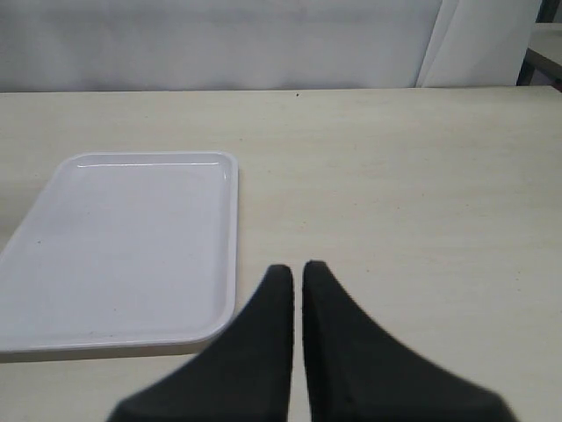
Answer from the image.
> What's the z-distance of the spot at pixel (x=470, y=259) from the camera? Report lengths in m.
0.390 meters
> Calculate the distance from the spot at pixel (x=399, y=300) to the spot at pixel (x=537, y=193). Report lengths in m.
0.242 meters
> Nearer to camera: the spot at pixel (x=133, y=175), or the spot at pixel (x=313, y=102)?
the spot at pixel (x=133, y=175)
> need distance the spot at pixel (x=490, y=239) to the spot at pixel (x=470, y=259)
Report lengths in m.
0.040 meters
